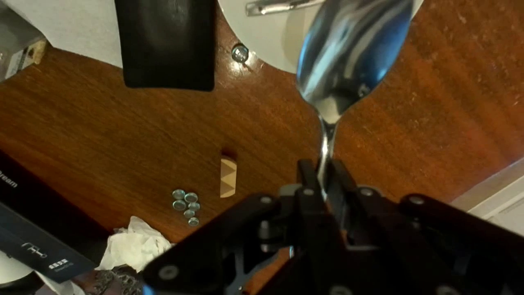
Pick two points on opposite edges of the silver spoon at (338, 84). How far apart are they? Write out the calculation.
Physical span ≈ 3.5 cm
Edges: (298, 64), (363, 97)
Apparent span = √((363 - 298)² + (97 - 64)²) = 73 px
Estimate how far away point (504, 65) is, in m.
0.391
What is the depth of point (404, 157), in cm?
47.5
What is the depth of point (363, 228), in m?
0.112
